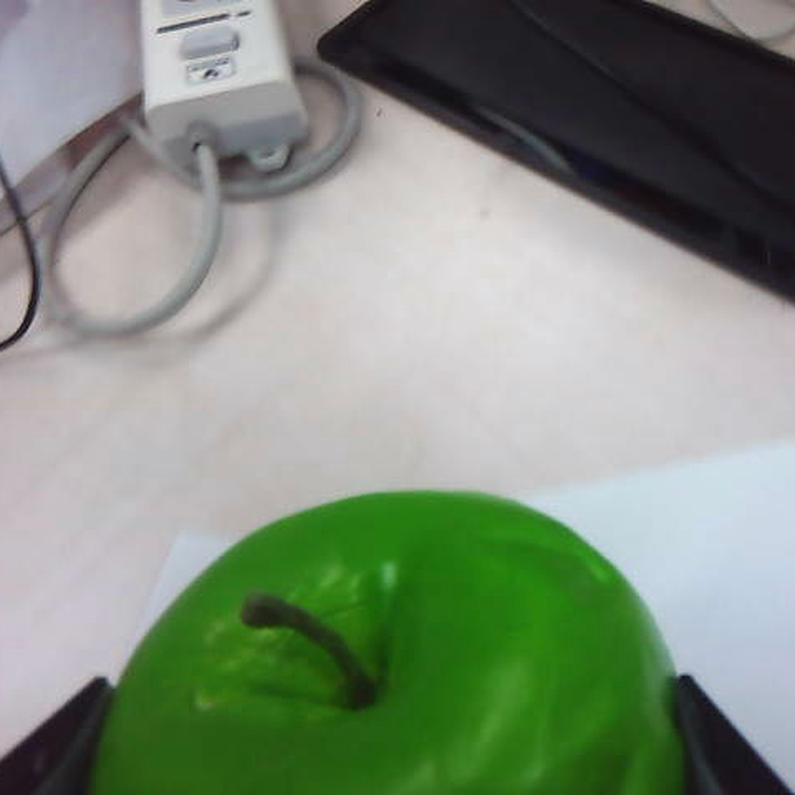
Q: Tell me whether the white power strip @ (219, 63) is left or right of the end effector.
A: left
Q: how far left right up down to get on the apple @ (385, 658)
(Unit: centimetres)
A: left by 0.1, up by 0.7
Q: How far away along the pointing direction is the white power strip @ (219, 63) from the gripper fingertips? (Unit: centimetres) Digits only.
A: 24.5
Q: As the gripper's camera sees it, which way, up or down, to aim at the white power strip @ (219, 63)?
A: up
